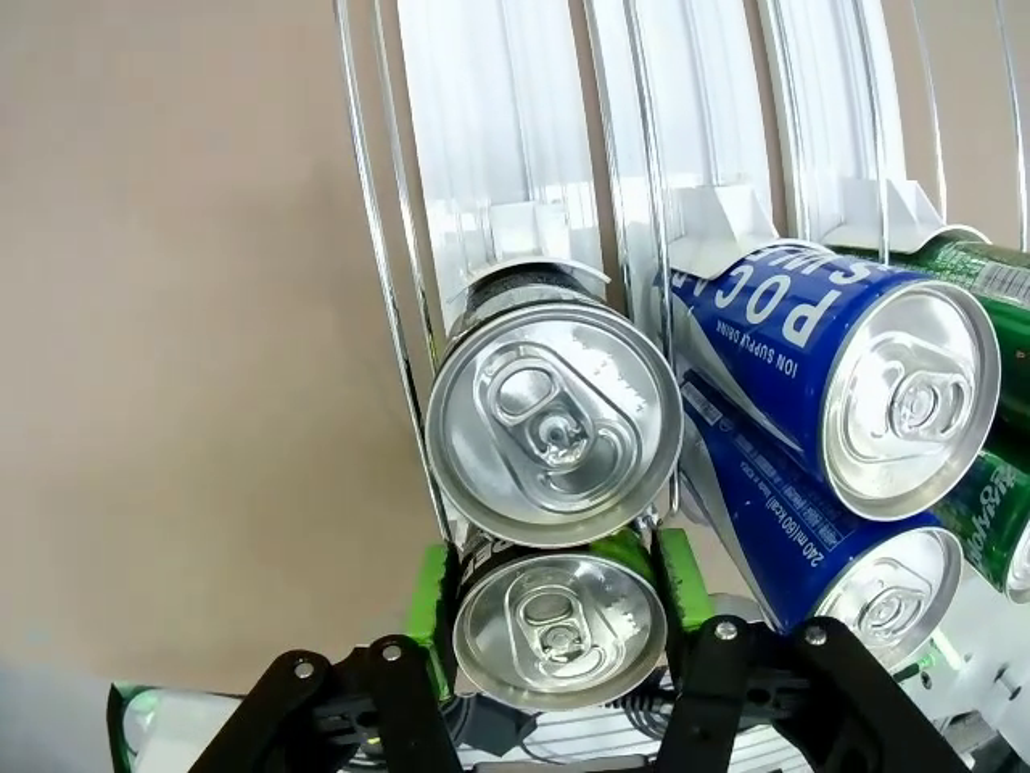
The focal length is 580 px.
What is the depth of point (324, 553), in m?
0.268
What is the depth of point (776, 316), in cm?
12.4
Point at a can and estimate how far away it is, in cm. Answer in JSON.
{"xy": [556, 417], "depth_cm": 11.3}
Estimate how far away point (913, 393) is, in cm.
9.7
